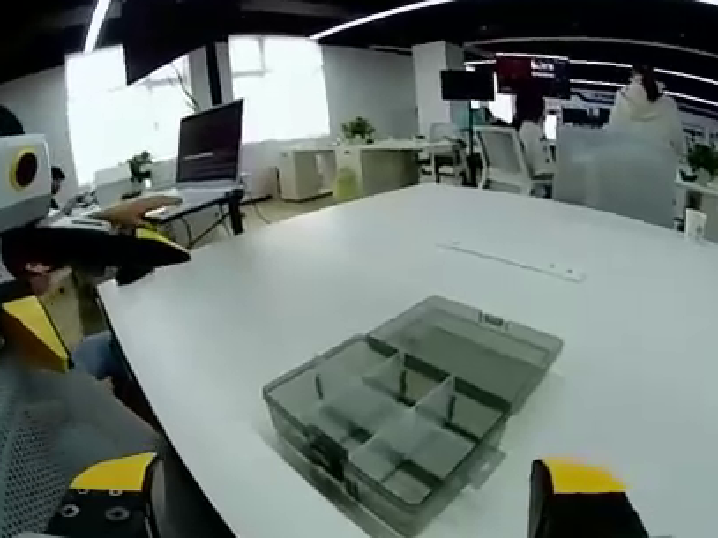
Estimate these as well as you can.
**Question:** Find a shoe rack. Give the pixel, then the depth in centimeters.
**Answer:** shoe rack not found

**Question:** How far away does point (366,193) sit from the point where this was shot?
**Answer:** 435.3 centimeters

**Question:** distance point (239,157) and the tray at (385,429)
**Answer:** 86.4 centimeters

